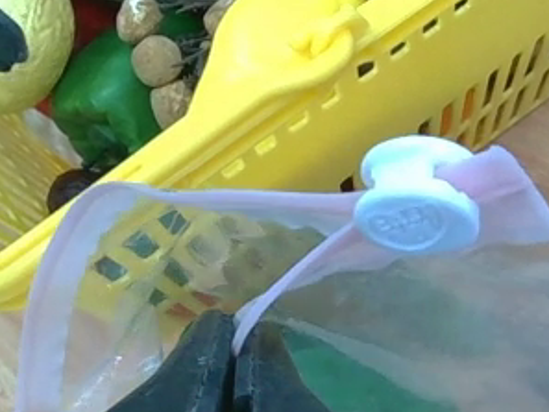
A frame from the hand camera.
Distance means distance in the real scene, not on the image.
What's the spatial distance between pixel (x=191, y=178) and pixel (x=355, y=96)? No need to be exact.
About 3 inches, straight-line.

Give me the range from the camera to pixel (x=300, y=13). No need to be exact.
Depth: 13 inches.

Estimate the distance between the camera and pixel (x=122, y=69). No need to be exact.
The camera is 15 inches from pixel (x=122, y=69).

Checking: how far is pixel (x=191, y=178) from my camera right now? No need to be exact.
Roughly 10 inches from the viewpoint.

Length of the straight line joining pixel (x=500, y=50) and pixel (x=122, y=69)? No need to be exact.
About 7 inches apart.

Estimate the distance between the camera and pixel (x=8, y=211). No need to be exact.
Estimated at 13 inches.

